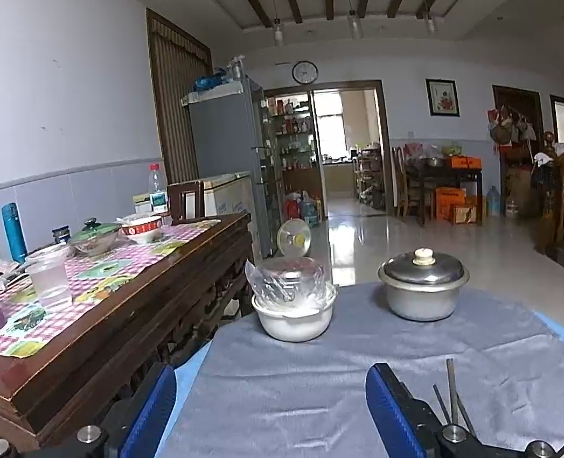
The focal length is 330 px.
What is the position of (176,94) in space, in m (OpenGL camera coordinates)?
(-0.988, 1.340, -2.919)

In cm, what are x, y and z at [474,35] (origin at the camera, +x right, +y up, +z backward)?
(295.0, 313.1, -383.4)

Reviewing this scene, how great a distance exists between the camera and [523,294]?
1866mm

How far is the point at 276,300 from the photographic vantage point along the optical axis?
0.64 metres

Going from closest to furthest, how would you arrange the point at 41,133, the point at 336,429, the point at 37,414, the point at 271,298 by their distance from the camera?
the point at 37,414, the point at 336,429, the point at 271,298, the point at 41,133

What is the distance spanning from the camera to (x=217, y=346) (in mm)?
663

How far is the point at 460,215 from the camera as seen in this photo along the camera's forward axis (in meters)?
3.94

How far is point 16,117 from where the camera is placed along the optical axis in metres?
1.12

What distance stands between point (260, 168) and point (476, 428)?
2.98 m

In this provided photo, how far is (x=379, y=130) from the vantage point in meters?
4.64

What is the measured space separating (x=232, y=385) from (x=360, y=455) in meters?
0.27

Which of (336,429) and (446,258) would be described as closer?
(336,429)

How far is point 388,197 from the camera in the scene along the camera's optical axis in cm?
477.2

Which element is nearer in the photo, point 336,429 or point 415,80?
point 336,429

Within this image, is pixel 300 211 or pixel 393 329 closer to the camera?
pixel 393 329

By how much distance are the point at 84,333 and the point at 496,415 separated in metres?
0.61

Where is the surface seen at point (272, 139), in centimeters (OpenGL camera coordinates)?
(-11.0, 116.5, -418.9)

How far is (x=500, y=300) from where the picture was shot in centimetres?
69.8

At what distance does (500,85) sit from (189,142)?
4628 millimetres

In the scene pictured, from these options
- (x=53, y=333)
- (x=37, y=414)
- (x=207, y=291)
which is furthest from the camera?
(x=207, y=291)

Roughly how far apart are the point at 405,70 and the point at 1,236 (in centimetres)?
502.7

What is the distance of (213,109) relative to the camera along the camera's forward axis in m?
3.04

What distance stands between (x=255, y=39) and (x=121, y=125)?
2.86 m
